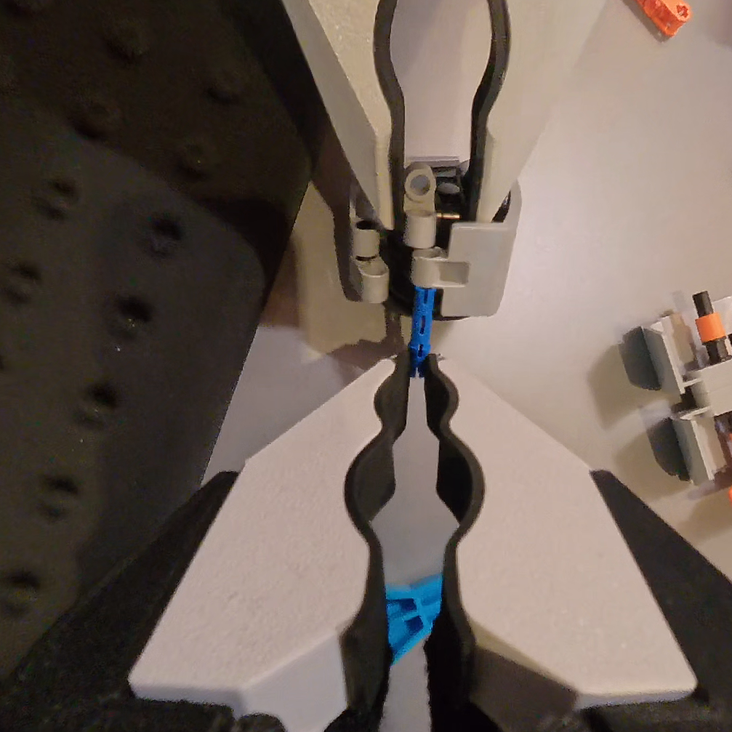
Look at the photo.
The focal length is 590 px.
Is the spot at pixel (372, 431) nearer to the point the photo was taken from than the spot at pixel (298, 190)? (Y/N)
Y
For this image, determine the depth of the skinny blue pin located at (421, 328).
14.8 cm
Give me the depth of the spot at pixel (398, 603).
15.7 cm
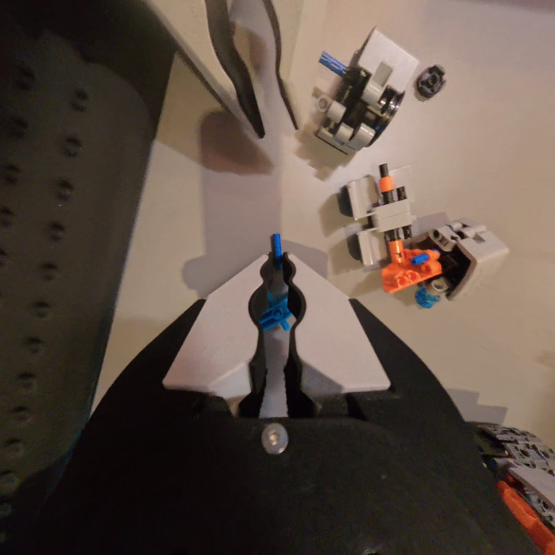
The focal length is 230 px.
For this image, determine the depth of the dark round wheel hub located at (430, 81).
14.2 cm
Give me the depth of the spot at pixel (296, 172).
14.7 cm
